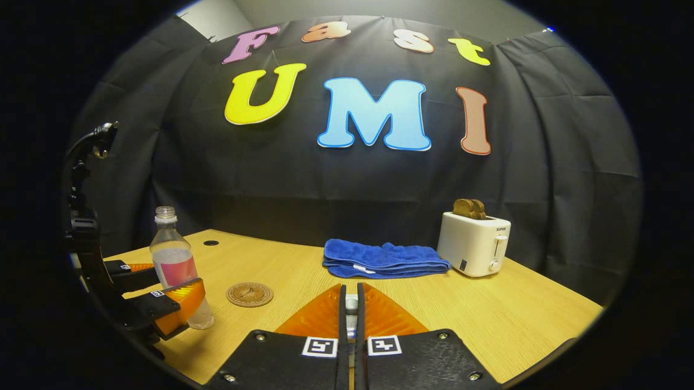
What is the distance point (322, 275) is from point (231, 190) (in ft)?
1.68

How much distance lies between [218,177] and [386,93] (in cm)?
74.2

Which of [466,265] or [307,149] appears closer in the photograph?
[466,265]

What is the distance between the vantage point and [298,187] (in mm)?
645

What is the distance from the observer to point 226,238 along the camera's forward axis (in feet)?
2.09

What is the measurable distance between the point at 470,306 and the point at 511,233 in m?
0.51

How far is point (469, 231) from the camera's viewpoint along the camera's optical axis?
41.6cm

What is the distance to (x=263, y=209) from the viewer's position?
26.00 inches

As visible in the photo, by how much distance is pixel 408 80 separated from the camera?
606 millimetres

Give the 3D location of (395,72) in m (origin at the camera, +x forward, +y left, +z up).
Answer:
(0.611, -0.187, 0.553)

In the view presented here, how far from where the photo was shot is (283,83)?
1.960 feet

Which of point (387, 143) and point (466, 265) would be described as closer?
point (466, 265)

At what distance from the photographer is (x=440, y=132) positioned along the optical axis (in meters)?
0.60

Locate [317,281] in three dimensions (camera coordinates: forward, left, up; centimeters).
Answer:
(39.7, 6.8, -22.1)

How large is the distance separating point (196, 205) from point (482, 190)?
117.9cm

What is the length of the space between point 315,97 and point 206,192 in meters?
0.61

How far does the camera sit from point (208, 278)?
1.049 ft

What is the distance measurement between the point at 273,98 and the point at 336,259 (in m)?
0.65

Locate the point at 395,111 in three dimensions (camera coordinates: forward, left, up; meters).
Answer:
(0.611, -0.167, 0.330)

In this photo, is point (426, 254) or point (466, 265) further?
point (426, 254)

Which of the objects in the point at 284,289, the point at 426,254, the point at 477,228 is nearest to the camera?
the point at 284,289

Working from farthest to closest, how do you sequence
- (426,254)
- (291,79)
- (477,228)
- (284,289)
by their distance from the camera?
(291,79) → (426,254) → (477,228) → (284,289)

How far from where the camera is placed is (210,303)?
23.1 cm
